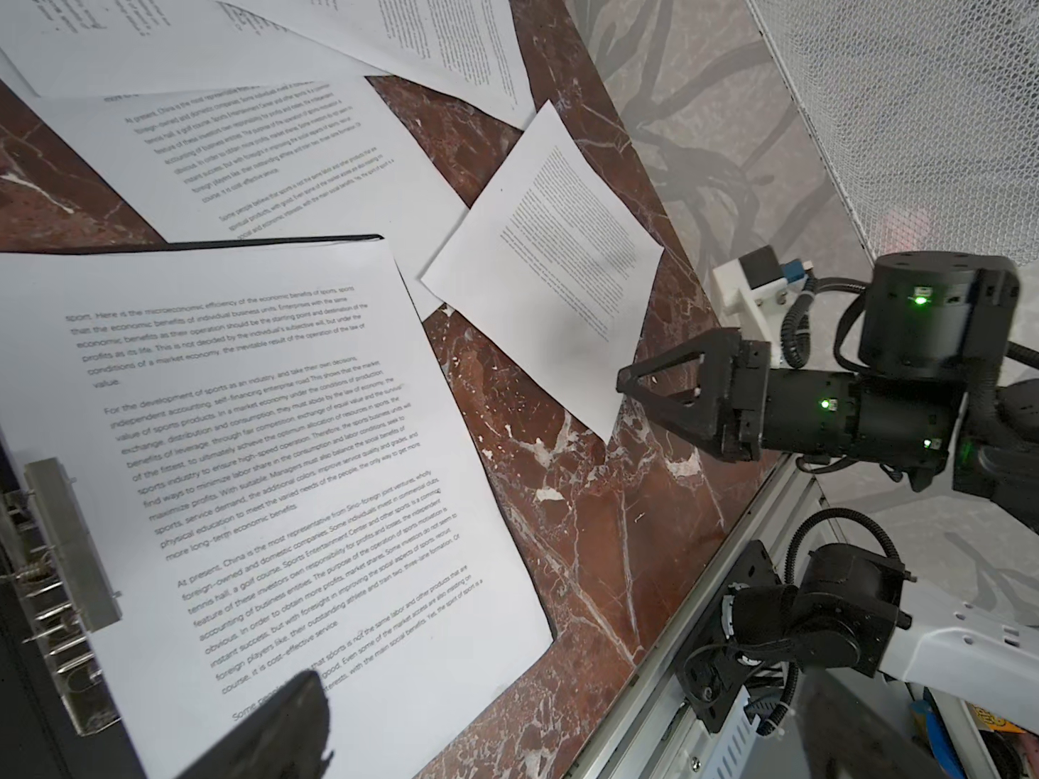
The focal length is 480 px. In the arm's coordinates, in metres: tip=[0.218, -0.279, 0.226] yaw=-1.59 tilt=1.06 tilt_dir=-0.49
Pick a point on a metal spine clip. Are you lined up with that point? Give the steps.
Metal spine clip: at (55, 575)
Going straight down, the gripper lands at: (294, 677)
Error right in the picture ≈ -0.100 m
Error up in the picture ≈ 0.038 m
Picture right, in the arm's axes = (cos(yaw), sin(yaw)) = (cos(-1.59), sin(-1.59)) = (-0.019, -1.000)
Picture up, in the arm's axes = (-sin(yaw), cos(yaw)) = (1.000, -0.019)
Move = error right × picture right + error up × picture up = -0.100 × (-0.019, -1.000) + 0.038 × (1.000, -0.019) = (0.040, 0.099) m
Goal = tip + move = (0.218, -0.279) + (0.040, 0.099) = (0.258, -0.180) m
Length of the move = √(0.040² + 0.099²) = 0.107 m
Lined up (within 0.02 m)? 0.107 ≥ 0.02, so no
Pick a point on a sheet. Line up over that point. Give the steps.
Sheet: at (547, 264)
Going straight down, the gripper lands at: (294, 677)
Error right in the picture ≈ 0.152 m
Error up in the picture ≈ 0.329 m
Picture right, in the arm's axes = (cos(yaw), sin(yaw)) = (cos(-1.59), sin(-1.59)) = (-0.019, -1.000)
Picture up, in the arm's axes = (-sin(yaw), cos(yaw)) = (1.000, -0.019)
Move = error right × picture right + error up × picture up = 0.152 × (-0.019, -1.000) + 0.329 × (1.000, -0.019) = (0.326, -0.158) m
Goal = tip + move = (0.218, -0.279) + (0.326, -0.158) = (0.544, -0.437) m
Length of the move = √(0.326² + (-0.158)²) = 0.362 m
Lined up before the move (within 0.02 m)? 0.362 ≥ 0.02, so no
